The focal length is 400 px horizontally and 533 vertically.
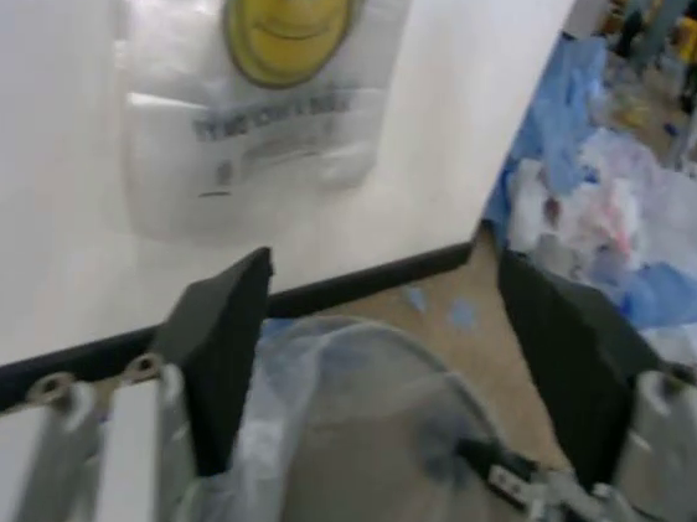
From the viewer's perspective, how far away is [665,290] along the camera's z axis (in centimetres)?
83.5

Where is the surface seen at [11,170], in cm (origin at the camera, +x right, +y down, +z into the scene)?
(-29.3, -5.9, 35.1)

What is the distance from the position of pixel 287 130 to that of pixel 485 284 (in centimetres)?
58.9

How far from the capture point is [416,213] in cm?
72.0

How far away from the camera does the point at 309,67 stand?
1.414 ft

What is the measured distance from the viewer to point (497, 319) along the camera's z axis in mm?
825

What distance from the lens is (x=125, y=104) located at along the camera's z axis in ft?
1.141

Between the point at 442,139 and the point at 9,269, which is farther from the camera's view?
the point at 442,139

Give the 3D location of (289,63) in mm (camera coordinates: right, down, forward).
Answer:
(-59, -148, 408)

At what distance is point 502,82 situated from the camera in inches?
26.28

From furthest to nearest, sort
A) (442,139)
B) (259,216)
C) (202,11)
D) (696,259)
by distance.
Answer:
(696,259)
(442,139)
(259,216)
(202,11)

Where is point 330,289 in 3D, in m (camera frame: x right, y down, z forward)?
(-0.030, 0.037, 0.689)

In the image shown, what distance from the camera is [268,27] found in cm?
36.9

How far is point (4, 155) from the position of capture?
1.124ft

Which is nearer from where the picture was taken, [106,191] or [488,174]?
[106,191]

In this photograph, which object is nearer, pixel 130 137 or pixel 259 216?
pixel 130 137

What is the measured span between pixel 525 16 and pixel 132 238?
0.592 meters

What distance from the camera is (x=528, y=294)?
4.92 inches

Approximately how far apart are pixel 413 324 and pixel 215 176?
46.0 centimetres

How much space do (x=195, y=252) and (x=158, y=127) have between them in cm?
16.7

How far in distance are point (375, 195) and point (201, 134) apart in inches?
12.49

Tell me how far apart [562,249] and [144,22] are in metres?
0.833

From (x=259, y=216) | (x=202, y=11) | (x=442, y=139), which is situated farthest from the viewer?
(x=442, y=139)
